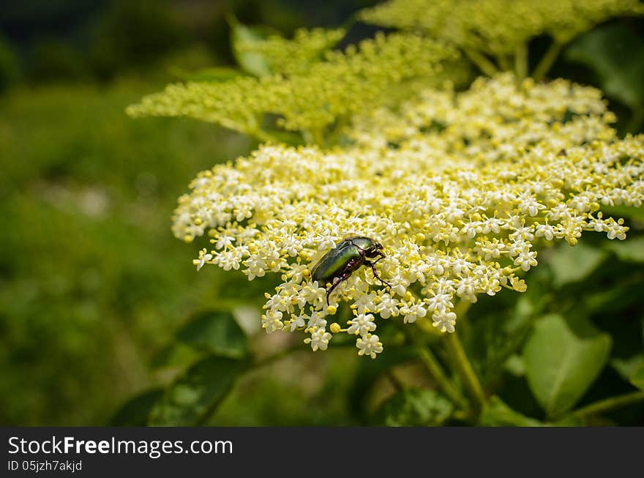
Input: Distance from camera: which is greater, the beetle located at [347, 261] or the elderberry flower cluster located at [306, 83]?
Output: The elderberry flower cluster.
Input: Does the green leaf located at [563, 361] fit in 0.056 m of space side to side?
Output: Yes.
Input: What's the camera depth reading for the flower stem located at [465, 369]?
Output: 0.246 m.
